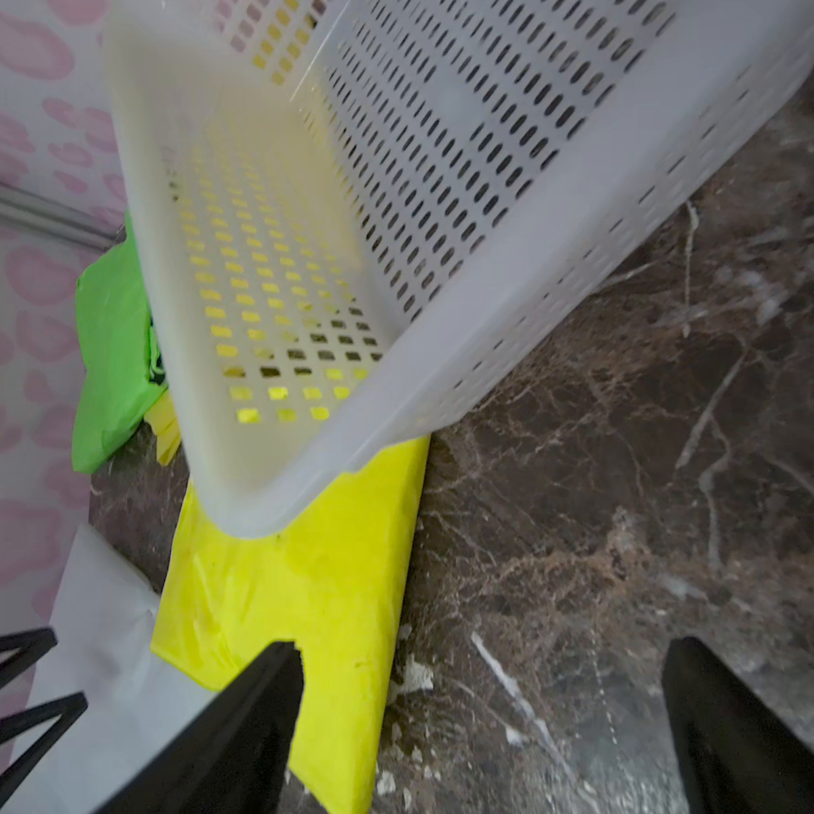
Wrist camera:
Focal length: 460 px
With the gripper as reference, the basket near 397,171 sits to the left.
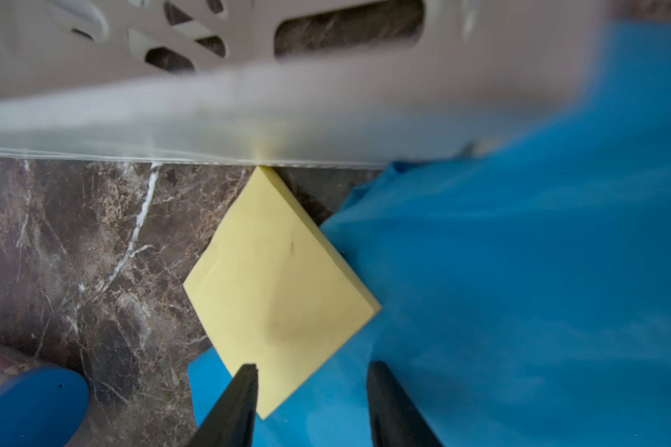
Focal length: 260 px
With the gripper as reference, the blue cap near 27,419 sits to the left.
